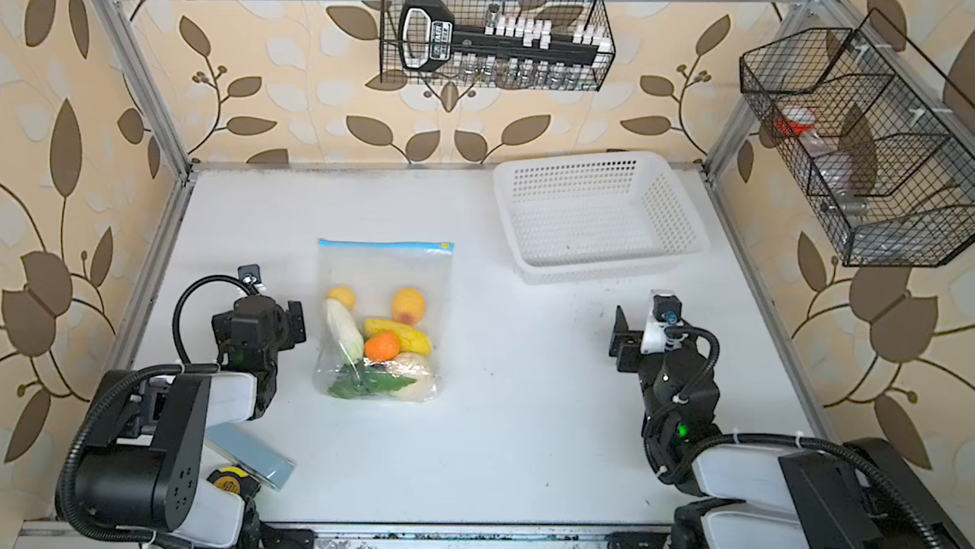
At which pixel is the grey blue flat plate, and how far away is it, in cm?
(239, 446), 85.4 cm
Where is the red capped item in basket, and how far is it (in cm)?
(800, 120), 82.0 cm
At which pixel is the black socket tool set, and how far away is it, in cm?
(431, 38), 85.6 cm
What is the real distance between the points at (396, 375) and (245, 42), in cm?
65.8
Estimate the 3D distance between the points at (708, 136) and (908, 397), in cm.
60.4
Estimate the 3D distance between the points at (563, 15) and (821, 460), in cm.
74.8
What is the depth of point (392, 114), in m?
1.16
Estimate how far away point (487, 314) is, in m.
0.99
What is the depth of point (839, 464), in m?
0.49
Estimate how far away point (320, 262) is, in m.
1.07
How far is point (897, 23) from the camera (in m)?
0.78
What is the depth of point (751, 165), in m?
1.16
